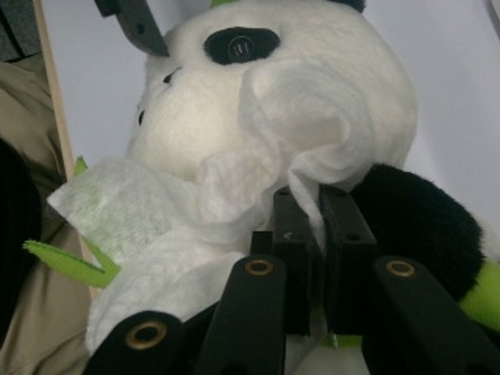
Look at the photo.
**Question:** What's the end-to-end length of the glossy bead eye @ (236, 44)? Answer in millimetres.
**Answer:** close to 30 mm

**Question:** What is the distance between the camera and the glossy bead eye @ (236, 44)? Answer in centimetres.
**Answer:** 13.8 cm from the camera.

